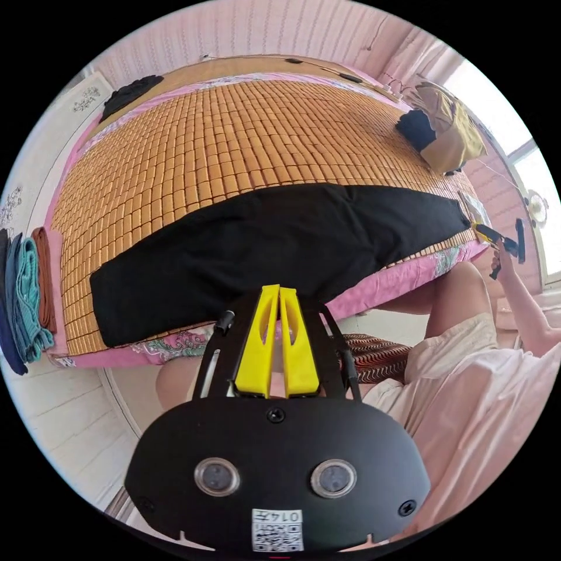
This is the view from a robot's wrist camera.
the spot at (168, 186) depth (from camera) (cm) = 25.2
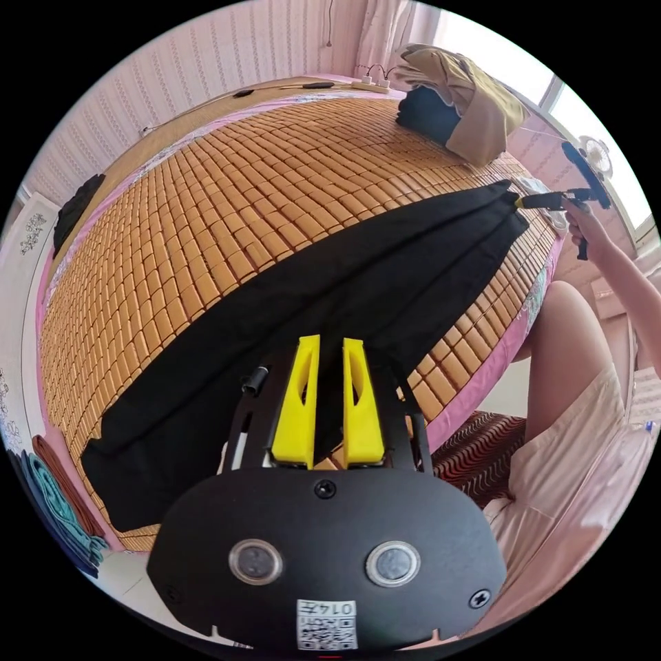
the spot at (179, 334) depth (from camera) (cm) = 18.9
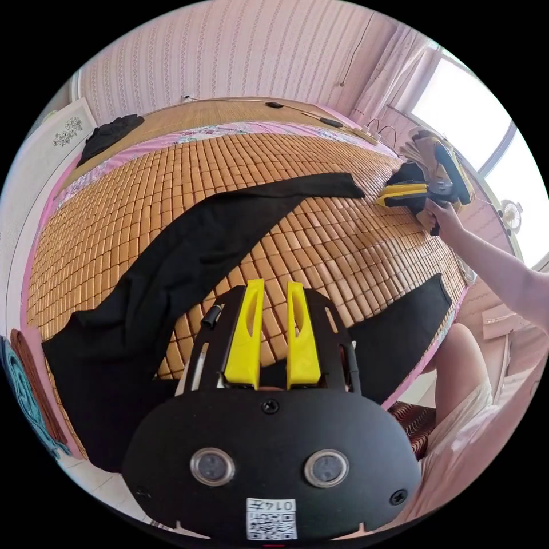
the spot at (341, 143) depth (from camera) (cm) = 59.9
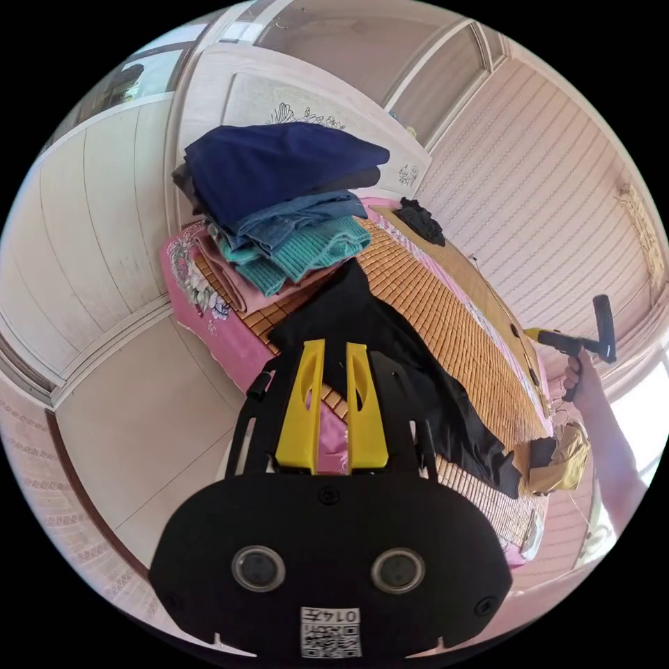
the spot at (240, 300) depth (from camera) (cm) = 37.0
